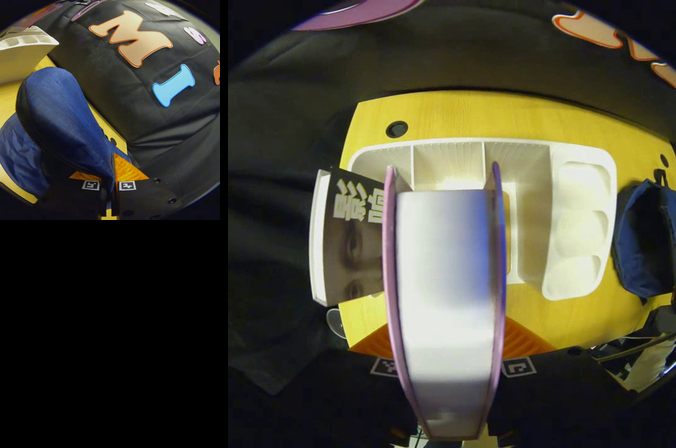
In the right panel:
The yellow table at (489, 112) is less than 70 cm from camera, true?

Yes

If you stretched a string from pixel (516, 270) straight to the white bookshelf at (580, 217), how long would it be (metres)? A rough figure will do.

It comes to 0.21 m.

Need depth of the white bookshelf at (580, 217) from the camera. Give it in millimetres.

It's 217 mm away.

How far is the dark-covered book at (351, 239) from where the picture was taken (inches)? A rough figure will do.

The depth is 8 in.

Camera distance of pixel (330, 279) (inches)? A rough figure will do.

Maybe 7 in.

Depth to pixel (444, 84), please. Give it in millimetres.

Maybe 350 mm.

